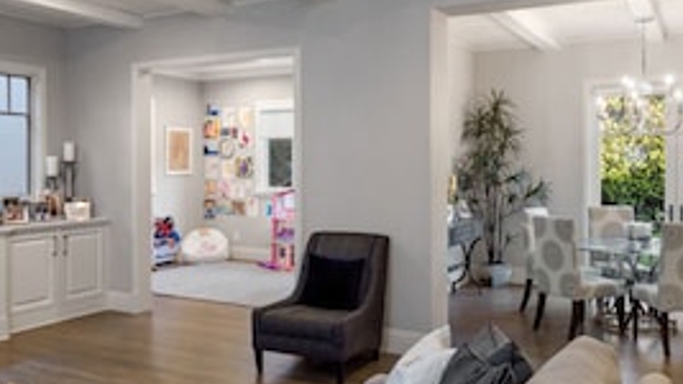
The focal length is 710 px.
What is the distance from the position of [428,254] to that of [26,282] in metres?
3.38

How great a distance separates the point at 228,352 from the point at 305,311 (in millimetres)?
844

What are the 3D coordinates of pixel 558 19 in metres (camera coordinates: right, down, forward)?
(2.05, -1.61, 6.92)

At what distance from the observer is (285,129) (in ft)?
33.6

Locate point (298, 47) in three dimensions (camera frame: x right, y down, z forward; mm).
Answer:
(-347, -1106, 5615)

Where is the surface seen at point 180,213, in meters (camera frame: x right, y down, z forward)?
(-2.37, 0.35, 10.33)

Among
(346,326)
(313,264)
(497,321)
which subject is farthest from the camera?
(497,321)

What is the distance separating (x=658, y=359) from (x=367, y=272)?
7.04 feet

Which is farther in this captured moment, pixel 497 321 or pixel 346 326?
pixel 497 321

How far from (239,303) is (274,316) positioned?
257 cm

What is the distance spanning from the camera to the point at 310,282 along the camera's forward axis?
5180 millimetres

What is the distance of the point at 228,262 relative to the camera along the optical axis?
33.7 ft

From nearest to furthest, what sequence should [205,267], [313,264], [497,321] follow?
1. [313,264]
2. [497,321]
3. [205,267]

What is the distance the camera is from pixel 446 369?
2.13 meters

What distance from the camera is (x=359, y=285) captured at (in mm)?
4985

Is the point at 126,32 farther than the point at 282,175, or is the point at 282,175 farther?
the point at 282,175

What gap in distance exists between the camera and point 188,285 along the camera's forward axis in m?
8.14

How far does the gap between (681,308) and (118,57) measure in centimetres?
513

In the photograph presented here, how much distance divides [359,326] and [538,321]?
209cm

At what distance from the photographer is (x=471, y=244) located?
8.26 meters

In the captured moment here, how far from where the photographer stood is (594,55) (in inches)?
316

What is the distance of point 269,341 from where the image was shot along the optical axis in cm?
455
